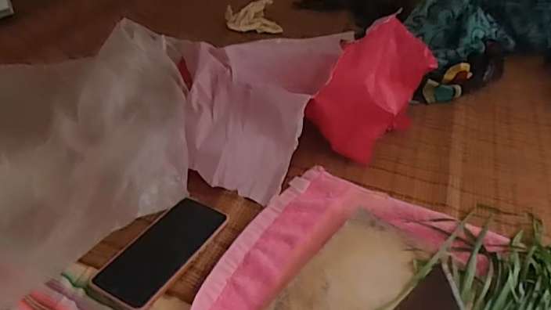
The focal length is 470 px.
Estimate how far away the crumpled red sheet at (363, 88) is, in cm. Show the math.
Edge pixels: (324, 137), (423, 42)
True size ≈ 21.7 cm
Size in pixels = √((423 − 324)² + (137 − 42)²) = 137 px
Distance from the camera = focal length × true size ÷ size in pixels = 470 × 21.7 ÷ 137 = 74.4 cm
